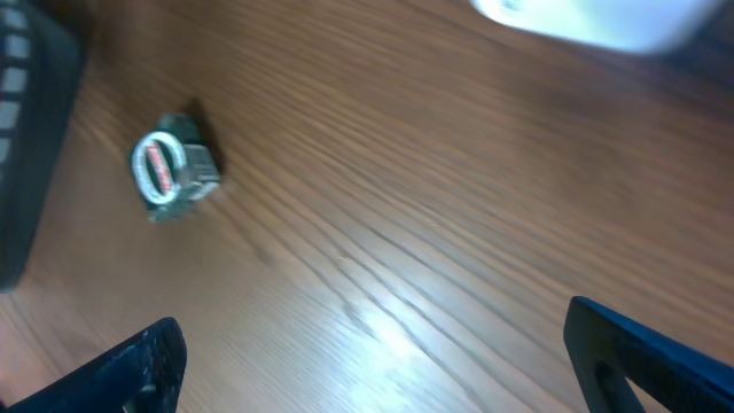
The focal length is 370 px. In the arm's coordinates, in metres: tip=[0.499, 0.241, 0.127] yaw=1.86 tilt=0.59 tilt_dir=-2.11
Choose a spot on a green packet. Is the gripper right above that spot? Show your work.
Green packet: pixel (172, 162)
Going straight down, the gripper lands at: (459, 264)
Gap right in the image ≈ -0.210 m
Gap up in the image ≈ 0.065 m
Image right, in the arm's axes = (cos(yaw), sin(yaw)) = (cos(1.86), sin(1.86)) = (-0.285, 0.958)
Image up, in the arm's axes = (-sin(yaw), cos(yaw)) = (-0.958, -0.285)
Move = gap right × image right + gap up × image up = -0.210 × (-0.285, 0.958) + 0.065 × (-0.958, -0.285) = (-0.002, -0.220) m
New position = tip + move = (0.499, 0.241) + (-0.002, -0.220) = (0.497, 0.021) m
Distance to move = √((-0.002)² + (-0.220)²) = 0.220 m
Lined up (within 0.02 m)? 0.220 ≥ 0.02, so no
